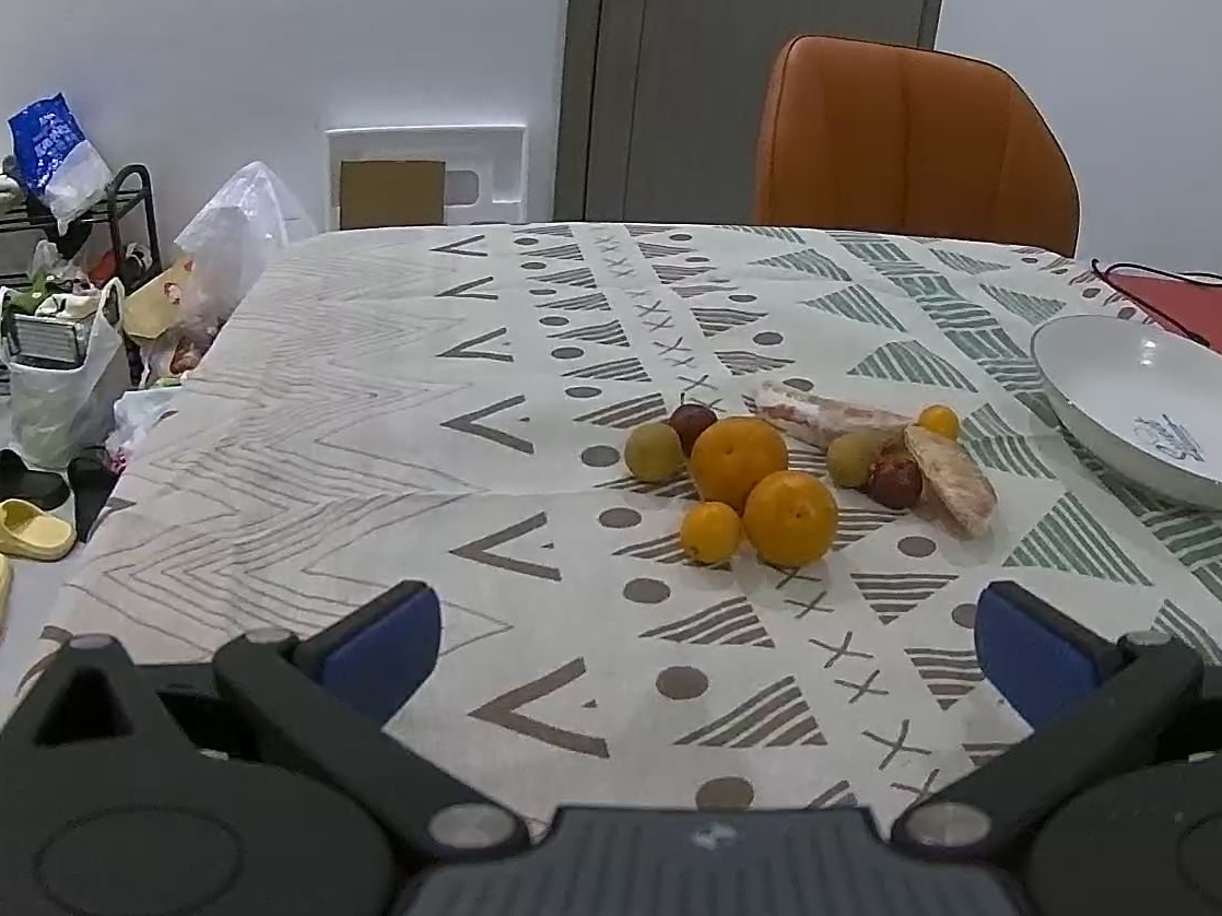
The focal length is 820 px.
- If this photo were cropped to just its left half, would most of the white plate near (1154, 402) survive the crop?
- No.
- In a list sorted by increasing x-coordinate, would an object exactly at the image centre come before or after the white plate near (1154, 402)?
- Before.
